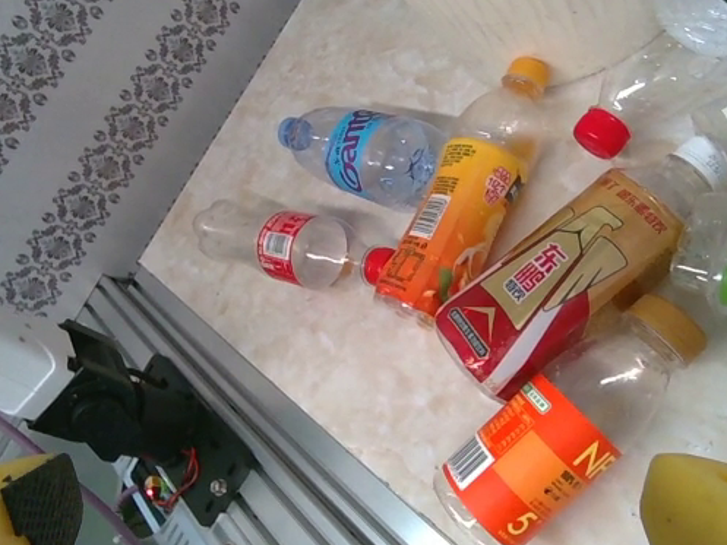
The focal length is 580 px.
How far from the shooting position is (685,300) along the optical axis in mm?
322

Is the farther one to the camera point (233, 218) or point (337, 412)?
point (233, 218)

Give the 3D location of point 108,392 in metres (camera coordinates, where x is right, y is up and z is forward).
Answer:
(-0.197, -0.093, 0.441)

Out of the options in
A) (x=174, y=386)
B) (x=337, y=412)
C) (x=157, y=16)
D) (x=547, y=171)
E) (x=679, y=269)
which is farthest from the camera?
(x=157, y=16)

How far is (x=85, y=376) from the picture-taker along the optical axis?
42.5 cm

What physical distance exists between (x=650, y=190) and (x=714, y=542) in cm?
26.3

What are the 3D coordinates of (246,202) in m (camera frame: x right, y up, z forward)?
(-0.128, 0.077, 0.630)

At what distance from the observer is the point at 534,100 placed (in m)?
0.412

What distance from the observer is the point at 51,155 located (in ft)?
2.218

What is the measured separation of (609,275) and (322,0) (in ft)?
1.829

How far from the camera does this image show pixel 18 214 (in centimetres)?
67.4

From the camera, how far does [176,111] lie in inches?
29.70

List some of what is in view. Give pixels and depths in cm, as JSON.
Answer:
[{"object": "orange-labelled bottle", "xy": [547, 474], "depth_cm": 28.5}, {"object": "metal rail", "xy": [313, 493], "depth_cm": 43.9}]

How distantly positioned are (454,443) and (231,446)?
0.204 metres

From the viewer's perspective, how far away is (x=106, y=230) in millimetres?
748

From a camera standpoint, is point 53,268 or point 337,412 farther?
point 53,268

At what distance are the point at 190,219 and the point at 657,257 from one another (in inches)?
20.86

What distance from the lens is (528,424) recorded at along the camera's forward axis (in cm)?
29.3
